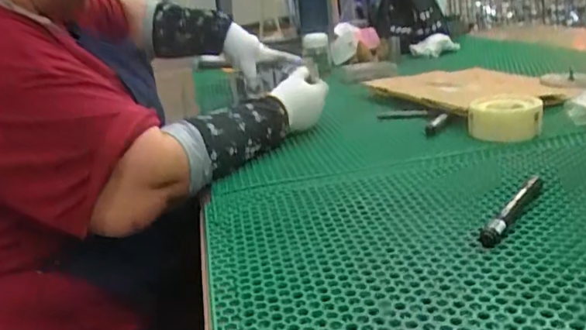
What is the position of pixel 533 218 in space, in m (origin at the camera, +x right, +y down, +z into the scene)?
(0.231, 0.052, 0.500)

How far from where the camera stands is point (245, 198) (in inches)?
24.33

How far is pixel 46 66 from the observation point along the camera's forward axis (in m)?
0.568

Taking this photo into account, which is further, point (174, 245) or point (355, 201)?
point (174, 245)

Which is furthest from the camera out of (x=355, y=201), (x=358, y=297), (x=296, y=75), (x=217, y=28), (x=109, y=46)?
(x=217, y=28)

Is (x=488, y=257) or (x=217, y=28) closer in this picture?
(x=488, y=257)

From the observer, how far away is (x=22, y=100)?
21.56 inches

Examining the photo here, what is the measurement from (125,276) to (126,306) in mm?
66

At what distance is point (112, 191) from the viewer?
1.984 feet

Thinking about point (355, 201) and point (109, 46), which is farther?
point (109, 46)

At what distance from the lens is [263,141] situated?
0.763 metres

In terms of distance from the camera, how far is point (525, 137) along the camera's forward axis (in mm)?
701

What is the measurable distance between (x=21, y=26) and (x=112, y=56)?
0.164m

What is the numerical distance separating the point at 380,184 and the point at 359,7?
4.369 ft

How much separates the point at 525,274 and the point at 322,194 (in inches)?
9.82

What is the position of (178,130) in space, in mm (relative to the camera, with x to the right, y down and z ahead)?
(-140, -42, 640)

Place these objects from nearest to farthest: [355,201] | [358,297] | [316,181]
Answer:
[358,297] → [355,201] → [316,181]

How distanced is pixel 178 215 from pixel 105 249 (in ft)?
0.334

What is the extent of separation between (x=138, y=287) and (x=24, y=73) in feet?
0.994

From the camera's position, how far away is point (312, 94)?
0.861 m

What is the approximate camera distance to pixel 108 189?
603 mm

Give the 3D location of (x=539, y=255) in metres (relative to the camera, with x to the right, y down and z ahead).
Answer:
(0.208, 0.076, 0.441)

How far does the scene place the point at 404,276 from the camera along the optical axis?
17.22 inches
